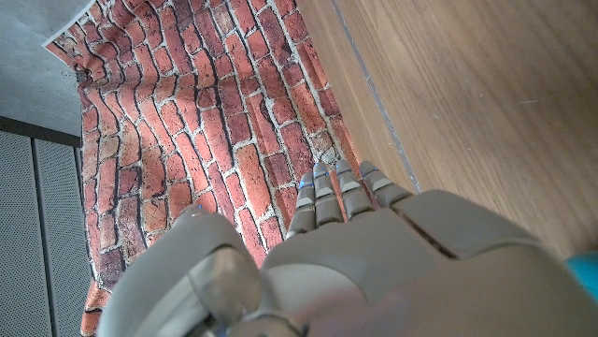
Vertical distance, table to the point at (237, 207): 35 centimetres
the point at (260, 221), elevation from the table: 29 centimetres
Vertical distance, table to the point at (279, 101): 15 centimetres
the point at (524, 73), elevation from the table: 0 centimetres
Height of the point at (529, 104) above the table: 0 centimetres
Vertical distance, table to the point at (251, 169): 28 centimetres
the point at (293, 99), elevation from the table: 11 centimetres
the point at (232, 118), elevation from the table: 30 centimetres
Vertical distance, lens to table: 13 centimetres
